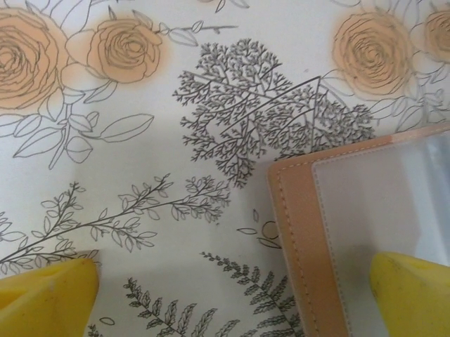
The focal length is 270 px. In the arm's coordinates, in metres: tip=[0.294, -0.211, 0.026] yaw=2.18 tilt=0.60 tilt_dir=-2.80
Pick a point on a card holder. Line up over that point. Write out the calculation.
Card holder: at (299, 232)
Going straight down, the gripper lands at: (227, 262)
Error right in the picture ≈ 0.026 m
Error up in the picture ≈ 0.011 m
Picture right, in the arm's axes = (cos(yaw), sin(yaw)) = (cos(2.18), sin(2.18)) = (-0.572, 0.820)
Picture up, in the arm's axes = (-sin(yaw), cos(yaw)) = (-0.820, -0.572)
Move = error right * picture right + error up * picture up = 0.026 * (-0.572, 0.820) + 0.011 * (-0.820, -0.572) = (-0.024, 0.015) m
New position = tip + move = (0.294, -0.211) + (-0.024, 0.015) = (0.270, -0.196) m
Length of the move = sqrt((-0.024)^2 + 0.015^2) = 0.028 m
Lined up already (within 0.02 m)? 0.028 >= 0.02, so no
